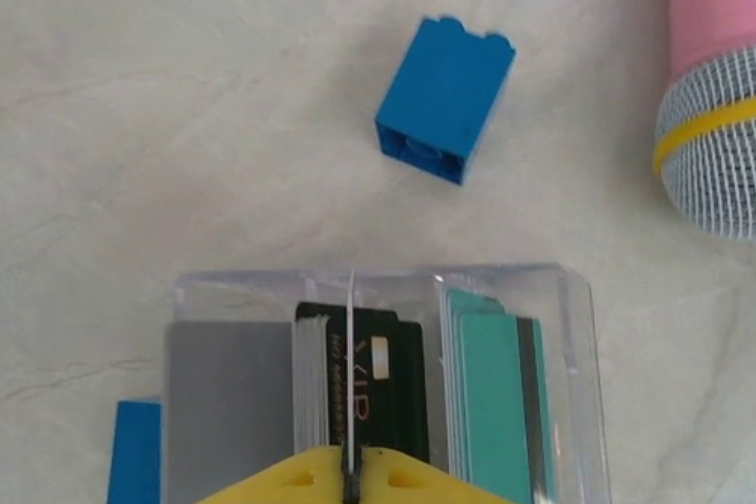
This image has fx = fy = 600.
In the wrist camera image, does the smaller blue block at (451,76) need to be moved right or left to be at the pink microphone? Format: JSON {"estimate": "right"}
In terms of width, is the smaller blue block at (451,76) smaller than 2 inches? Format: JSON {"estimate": true}
